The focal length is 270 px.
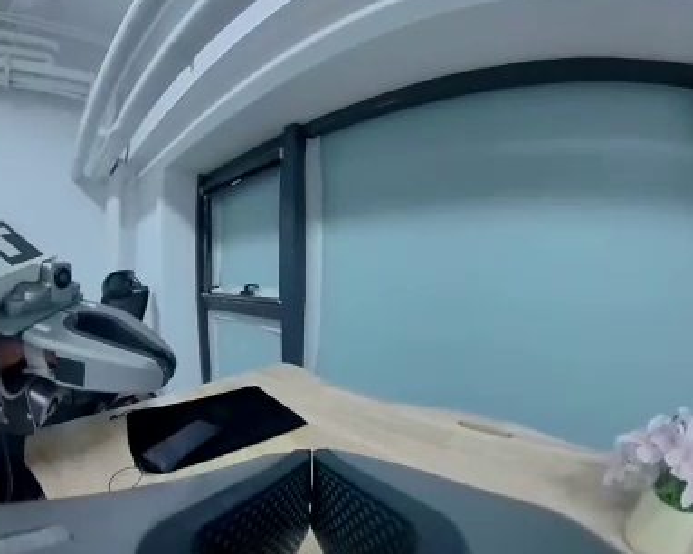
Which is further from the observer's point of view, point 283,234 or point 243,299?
point 243,299

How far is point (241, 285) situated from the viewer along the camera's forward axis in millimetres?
1642

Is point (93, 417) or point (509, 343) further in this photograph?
point (509, 343)

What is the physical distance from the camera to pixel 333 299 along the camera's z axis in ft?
4.08

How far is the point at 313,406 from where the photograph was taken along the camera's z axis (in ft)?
2.00

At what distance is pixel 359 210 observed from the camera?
116.6cm

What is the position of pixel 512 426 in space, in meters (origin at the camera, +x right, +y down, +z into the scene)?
(0.387, 0.323, 0.516)

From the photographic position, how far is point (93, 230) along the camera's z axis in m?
1.78

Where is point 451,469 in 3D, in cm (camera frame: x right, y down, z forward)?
(18.7, 31.9, 38.2)

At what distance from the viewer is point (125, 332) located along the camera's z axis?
17.7 centimetres

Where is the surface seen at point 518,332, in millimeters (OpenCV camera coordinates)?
(563, 164, 810)

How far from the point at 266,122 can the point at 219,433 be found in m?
1.31

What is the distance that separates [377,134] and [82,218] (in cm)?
239.4

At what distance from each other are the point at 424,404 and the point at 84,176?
9.777 feet

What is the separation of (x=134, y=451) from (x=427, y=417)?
0.62 meters

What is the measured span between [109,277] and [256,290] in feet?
3.07

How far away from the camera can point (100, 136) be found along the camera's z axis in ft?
4.50

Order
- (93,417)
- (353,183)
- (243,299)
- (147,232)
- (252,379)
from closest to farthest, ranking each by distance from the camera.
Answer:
(93,417) < (252,379) < (353,183) < (243,299) < (147,232)

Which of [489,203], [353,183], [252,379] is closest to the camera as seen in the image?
[252,379]

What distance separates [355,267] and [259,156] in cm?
84.0

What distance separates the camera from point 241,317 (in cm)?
158.8

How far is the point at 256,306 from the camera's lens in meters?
1.46

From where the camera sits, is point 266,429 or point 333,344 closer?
point 266,429
